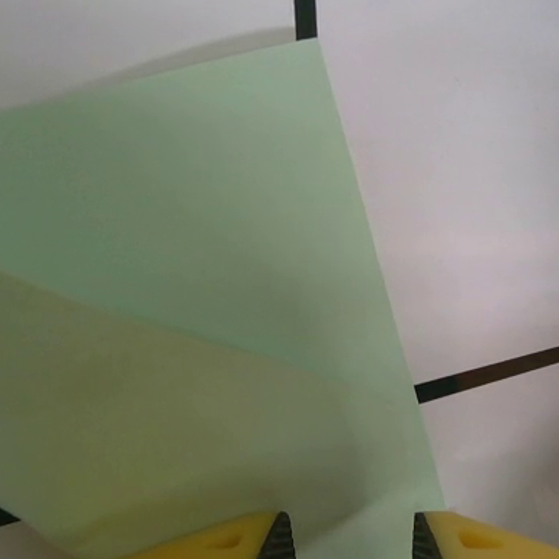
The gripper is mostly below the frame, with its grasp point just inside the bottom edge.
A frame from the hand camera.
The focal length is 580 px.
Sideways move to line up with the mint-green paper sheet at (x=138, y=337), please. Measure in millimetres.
Left: 29 mm
